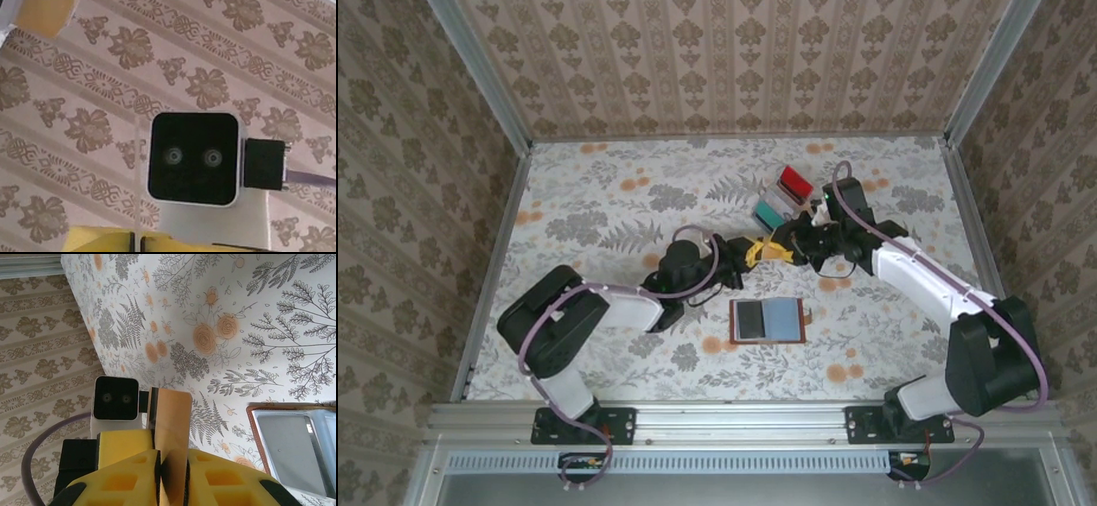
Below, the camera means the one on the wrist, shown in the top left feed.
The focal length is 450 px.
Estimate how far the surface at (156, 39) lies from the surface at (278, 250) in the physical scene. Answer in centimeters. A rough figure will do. 38 centimeters
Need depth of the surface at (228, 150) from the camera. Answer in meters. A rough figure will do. 0.20 meters
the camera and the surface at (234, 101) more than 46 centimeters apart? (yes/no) Yes
